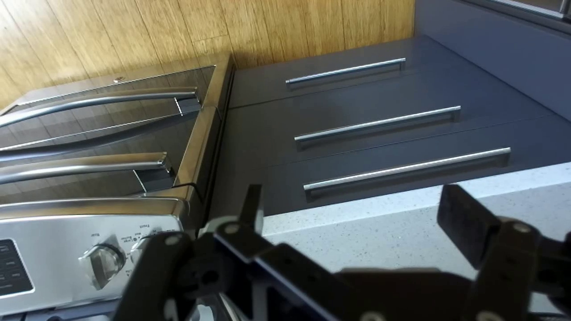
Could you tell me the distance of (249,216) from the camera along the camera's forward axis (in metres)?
0.128

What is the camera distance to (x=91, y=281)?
428mm

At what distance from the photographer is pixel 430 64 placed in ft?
2.927

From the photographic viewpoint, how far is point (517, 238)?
0.109 m

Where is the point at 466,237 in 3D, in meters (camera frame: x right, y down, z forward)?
(0.074, 0.031, 0.136)

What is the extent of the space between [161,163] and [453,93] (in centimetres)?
62.6

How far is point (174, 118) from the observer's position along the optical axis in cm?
83.8

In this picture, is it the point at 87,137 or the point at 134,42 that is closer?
the point at 87,137

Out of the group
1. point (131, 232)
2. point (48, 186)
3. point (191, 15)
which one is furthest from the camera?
point (191, 15)

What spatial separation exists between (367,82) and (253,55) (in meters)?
0.519

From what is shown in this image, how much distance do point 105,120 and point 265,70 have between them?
511mm

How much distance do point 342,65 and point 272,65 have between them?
10.14 inches

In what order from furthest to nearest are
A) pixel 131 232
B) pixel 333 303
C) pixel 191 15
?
pixel 191 15 → pixel 131 232 → pixel 333 303

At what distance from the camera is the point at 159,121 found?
2.731 feet

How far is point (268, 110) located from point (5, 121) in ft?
2.191

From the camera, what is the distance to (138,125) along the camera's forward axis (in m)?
0.821

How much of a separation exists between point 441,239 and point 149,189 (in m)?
0.473

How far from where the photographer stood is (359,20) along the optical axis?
115.2 cm

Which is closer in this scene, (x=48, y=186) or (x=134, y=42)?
(x=48, y=186)

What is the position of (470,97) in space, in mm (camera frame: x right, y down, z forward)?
(391, -139, 703)

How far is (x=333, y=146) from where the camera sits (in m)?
0.633

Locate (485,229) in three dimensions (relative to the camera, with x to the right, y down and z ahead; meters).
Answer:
(0.075, 0.026, 0.125)
